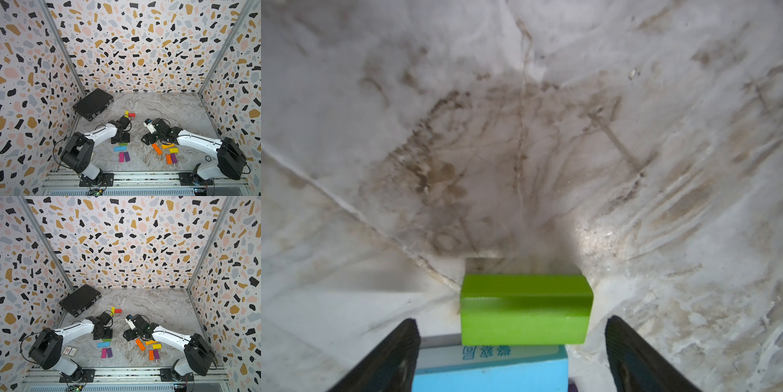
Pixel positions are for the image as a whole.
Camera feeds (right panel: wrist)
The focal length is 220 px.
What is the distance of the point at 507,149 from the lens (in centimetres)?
9.0

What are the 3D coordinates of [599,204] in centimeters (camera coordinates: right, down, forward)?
(3.5, 0.4, 10.1)

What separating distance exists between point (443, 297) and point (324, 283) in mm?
57

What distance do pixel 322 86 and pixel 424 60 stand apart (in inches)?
1.48

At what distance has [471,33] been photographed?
0.076 meters

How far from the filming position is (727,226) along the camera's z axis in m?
0.111

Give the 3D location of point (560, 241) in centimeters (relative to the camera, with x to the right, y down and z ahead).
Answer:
(1.8, 2.1, 10.5)

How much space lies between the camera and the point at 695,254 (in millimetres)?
115

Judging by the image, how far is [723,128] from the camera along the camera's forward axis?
96 mm

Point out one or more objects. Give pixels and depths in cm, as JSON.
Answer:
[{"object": "short green block", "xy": [525, 309], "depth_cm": 9.7}, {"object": "blue block", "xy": [491, 373], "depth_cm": 10.9}, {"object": "counter", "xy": [541, 135], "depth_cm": 8.9}]

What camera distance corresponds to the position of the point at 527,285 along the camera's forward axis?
0.328 ft

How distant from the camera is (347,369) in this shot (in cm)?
11.9

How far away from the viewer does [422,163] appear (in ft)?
0.288

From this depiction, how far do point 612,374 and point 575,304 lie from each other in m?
0.027

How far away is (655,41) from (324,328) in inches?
7.58

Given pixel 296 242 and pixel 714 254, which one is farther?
pixel 714 254

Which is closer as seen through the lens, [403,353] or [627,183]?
[403,353]
